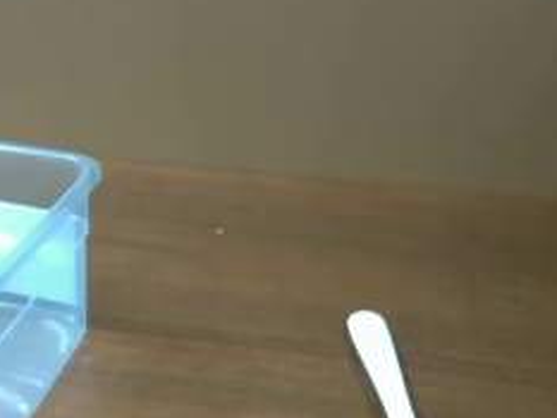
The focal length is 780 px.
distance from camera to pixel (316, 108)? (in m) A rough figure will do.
0.61 metres
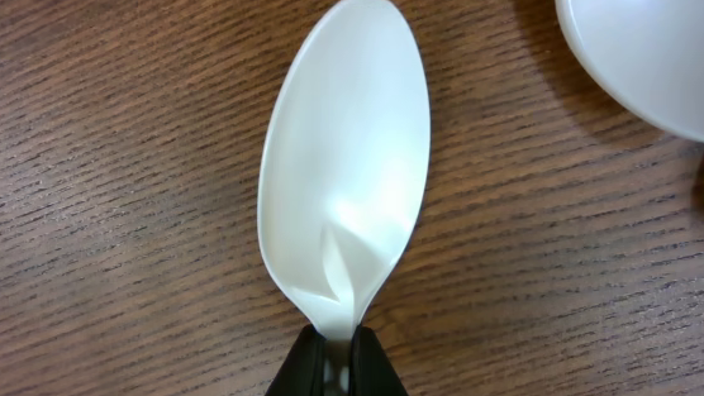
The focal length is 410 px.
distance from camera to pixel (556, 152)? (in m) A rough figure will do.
0.09 metres
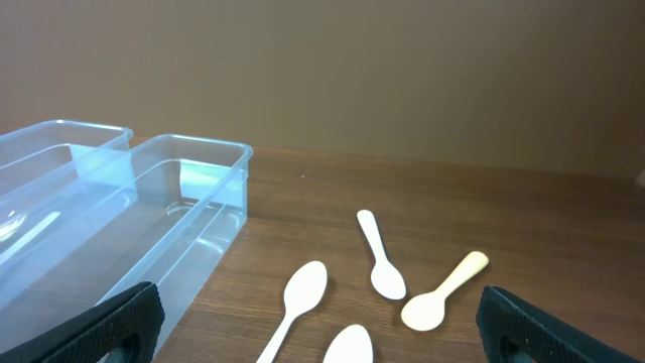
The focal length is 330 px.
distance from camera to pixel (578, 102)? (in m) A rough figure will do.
0.55 metres
